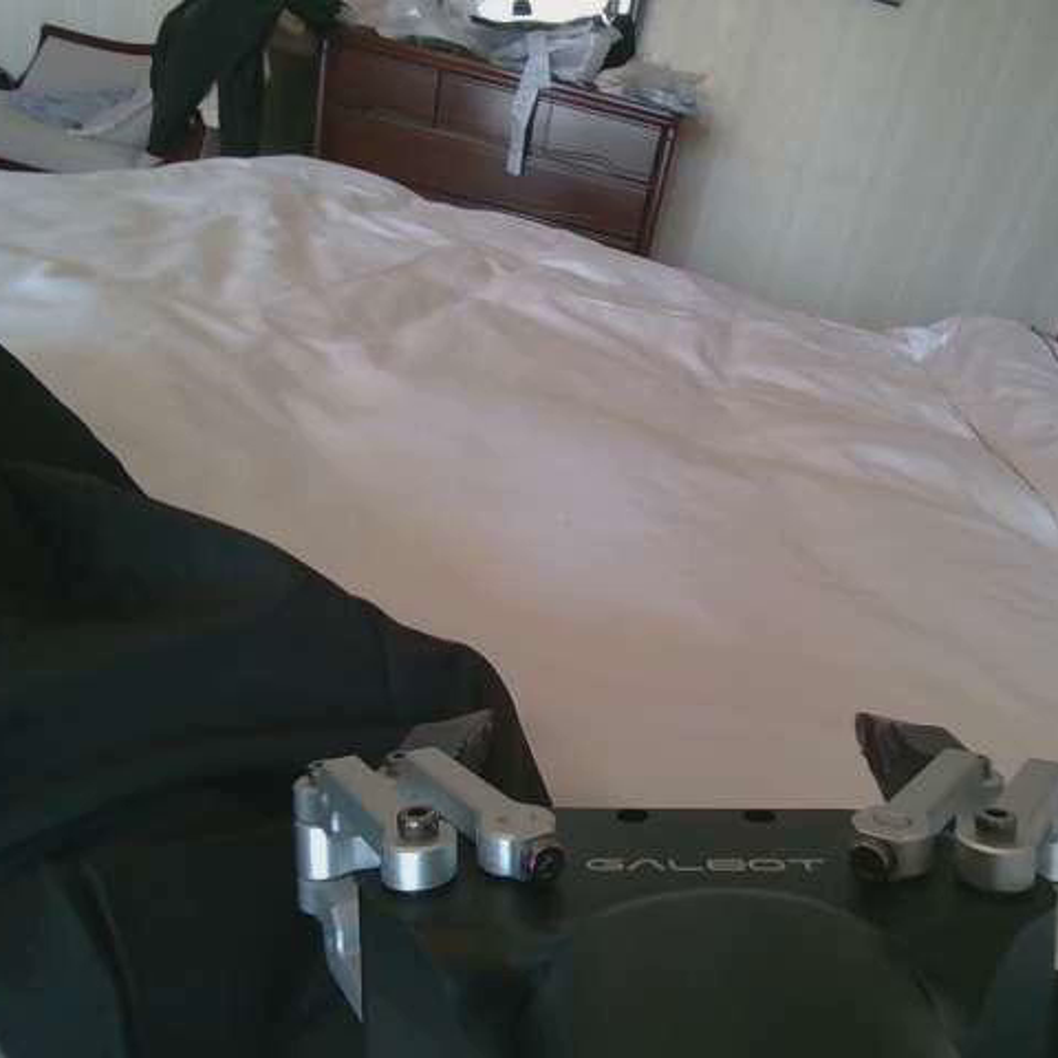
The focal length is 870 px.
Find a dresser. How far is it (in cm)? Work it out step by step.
Pixel: (415, 115)
Opposite edges: (319, 93), (667, 185)
Apparent size = √((667 - 319)² + (185 - 93)²) = 360 px
True size ≈ 115.8 cm
Distance = focal length × true size / apparent size = 870 × 115.8 / 360 = 279.9 cm
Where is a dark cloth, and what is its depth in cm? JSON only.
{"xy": [210, 42], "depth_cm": 240.8}
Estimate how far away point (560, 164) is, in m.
2.783
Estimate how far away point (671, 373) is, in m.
0.819
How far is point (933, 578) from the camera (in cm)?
49.4
